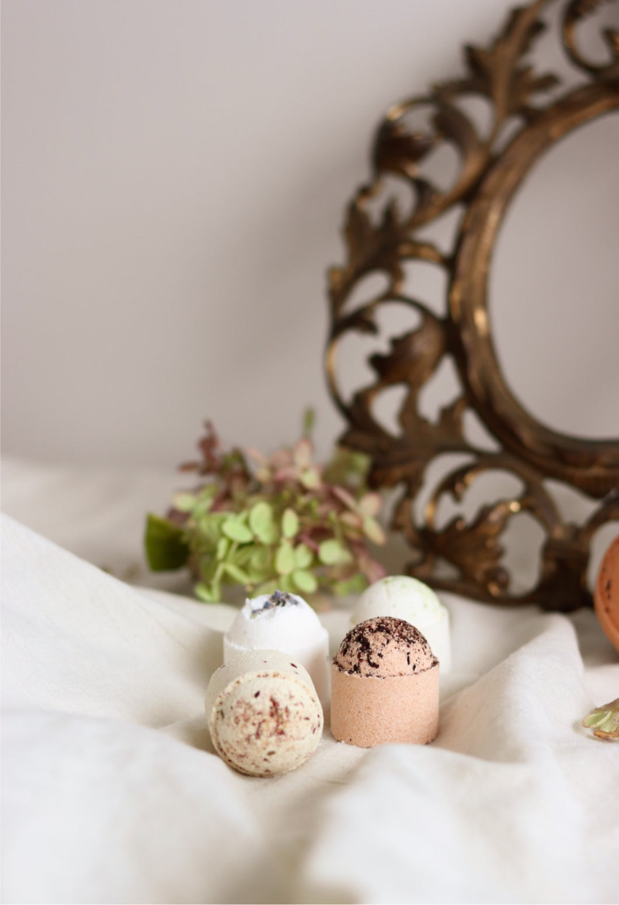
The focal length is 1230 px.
Who's farther from the camera here, the bath bomb at (384,685) or the dried hydrangea sprig at (271,521)? Format: JSON
Answer:
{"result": "dried hydrangea sprig"}
what is distance between the dried hydrangea sprig at (271,521) and the green leaf at (164,544)
Answer in inches. Format: JSON
Answer:
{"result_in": 2.7}
How far are the bath bomb at (384,685) and the surface at (269,403) from each other, in inches? Format: JSON
Answer:
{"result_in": 13.4}
